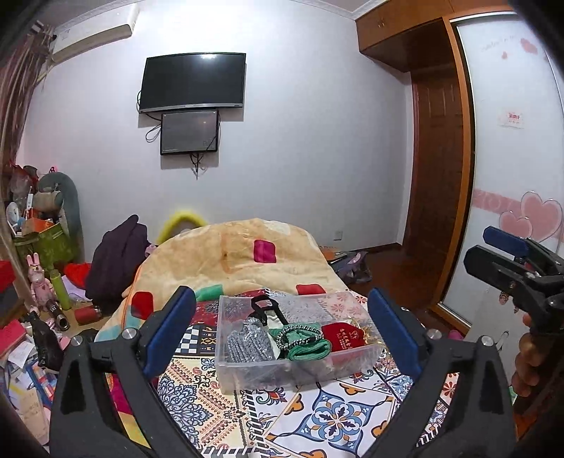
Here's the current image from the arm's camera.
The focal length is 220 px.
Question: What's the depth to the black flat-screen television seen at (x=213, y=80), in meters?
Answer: 1.162 m

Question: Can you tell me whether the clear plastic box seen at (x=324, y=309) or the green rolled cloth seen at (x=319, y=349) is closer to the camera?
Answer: the green rolled cloth

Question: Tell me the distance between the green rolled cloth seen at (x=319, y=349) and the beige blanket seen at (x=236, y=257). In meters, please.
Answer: 0.536 m

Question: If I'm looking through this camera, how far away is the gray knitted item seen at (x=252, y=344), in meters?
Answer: 0.276 m

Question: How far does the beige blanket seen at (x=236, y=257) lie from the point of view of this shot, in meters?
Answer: 0.739 m

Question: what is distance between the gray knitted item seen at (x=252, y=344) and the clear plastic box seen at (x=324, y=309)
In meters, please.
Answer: 0.281 m

